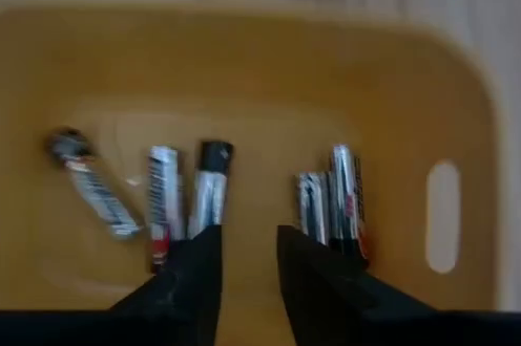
### Can you tell me how I should move the hand, sideways, vertically and forward or back, to get to the battery at (165, 186), in millimeters? A rough figure will do.
left: 30 millimetres; up: 7 millimetres; forward: 28 millimetres

